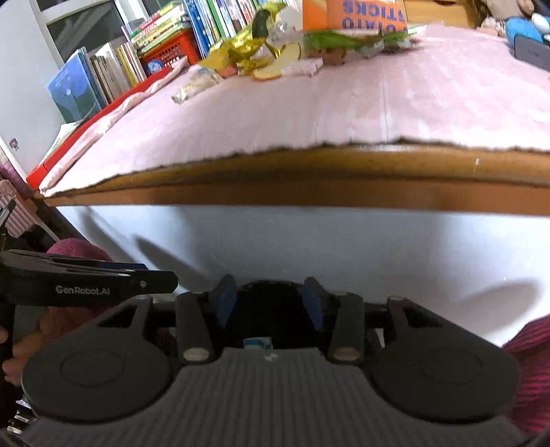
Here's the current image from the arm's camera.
Hey, which is nearer the camera, pixel (x=172, y=418) or pixel (x=139, y=118)?
Pixel (x=172, y=418)

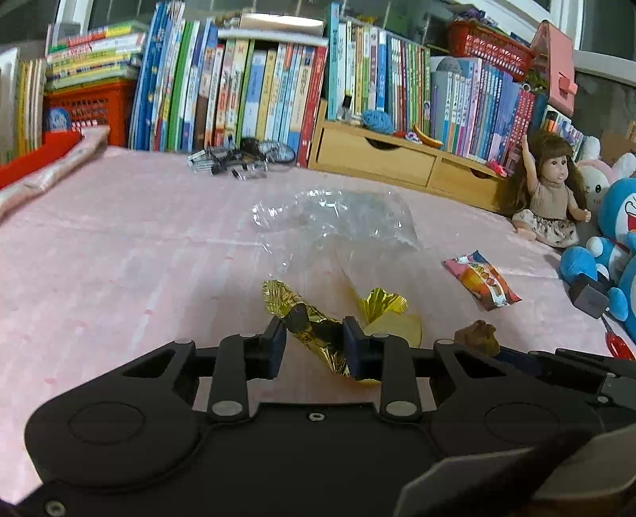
Hey, which is nearer the camera, pixel (x=61, y=250) or pixel (x=242, y=371)?
Pixel (x=242, y=371)

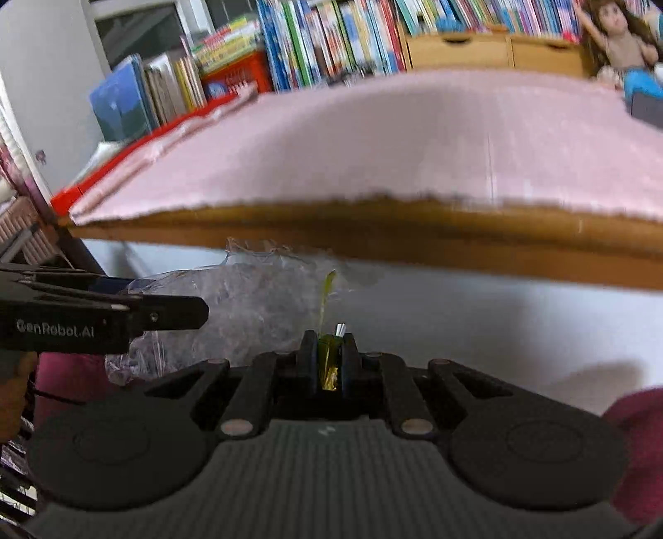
Hey, which is nearer the camera, pixel (x=195, y=42) or pixel (x=81, y=214)?
Pixel (x=81, y=214)

